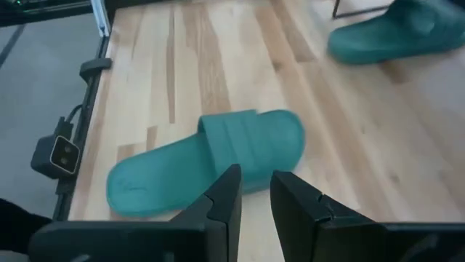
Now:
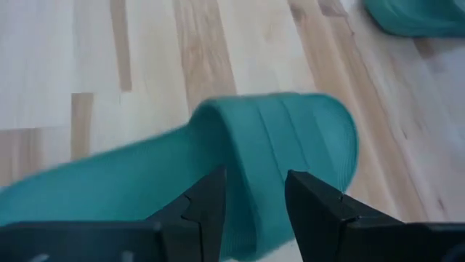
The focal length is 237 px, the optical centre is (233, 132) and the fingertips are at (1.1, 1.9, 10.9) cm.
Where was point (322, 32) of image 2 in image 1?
[295, 73]
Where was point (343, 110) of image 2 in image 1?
[293, 118]
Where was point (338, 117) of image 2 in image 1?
[289, 123]
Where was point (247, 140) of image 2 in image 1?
[215, 138]
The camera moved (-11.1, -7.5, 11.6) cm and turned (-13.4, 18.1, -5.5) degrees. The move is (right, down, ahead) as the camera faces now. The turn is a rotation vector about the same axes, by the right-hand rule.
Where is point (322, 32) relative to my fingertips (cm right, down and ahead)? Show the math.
Same point in image 1: (295, 73)
Lens distortion: small
With the camera's turn undone = (295, 73) rotated by (13.4, -18.1, 5.5) degrees = (229, 16)
Shift in x = 229 - 322 = -93 px
Pixels from centre = 229 - 233 = -4 px
Depth = (focal length * move right - pixels from centre * move ahead) / shift = (237 * (-11.1) - (-4) * 11.6) / (-93) = (-2630.7 - (-46.4)) / (-93) = -2584.3 / (-93) = 27.8 cm
Right of the camera ~ 10.6 cm
Down from the camera ~ -11.8 cm
From the fingertips = (right, down, depth) - fingertips = (10.6, -11.8, 27.8) - (1.1, 1.9, 10.9) = (9.5, -13.7, 16.9) cm
Is that point where the fingertips would close? no
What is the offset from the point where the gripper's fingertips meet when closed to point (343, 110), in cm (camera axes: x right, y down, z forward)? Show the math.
Same point in image 1: (293, 118)
Lens distortion: small
With the camera's turn undone = (293, 118) rotated by (13.4, -18.1, 5.5) degrees = (221, 64)
Shift in x = 221 - 343 = -122 px
Pixels from centre = 221 - 233 = -12 px
Depth = (focal length * move right - pixels from centre * move ahead) / shift = (237 * (-11.1) - (-12) * 11.6) / (-122) = (-2630.7 - (-139.2)) / (-122) = -2491.5 / (-122) = 20.4 cm
Right of the camera = (x - centre x) * depth / focal length = (343 - 233) * 20.4 / 237 = 9.5 cm
Down from the camera = (y - centre y) * depth / focal length = (110 - 132) * 20.4 / 237 = -1.9 cm
From the fingertips = (right, down, depth) - fingertips = (9.5, -1.9, 20.4) - (1.1, 1.9, 10.9) = (8.4, -3.8, 9.5) cm
Is that point where the fingertips would close? no
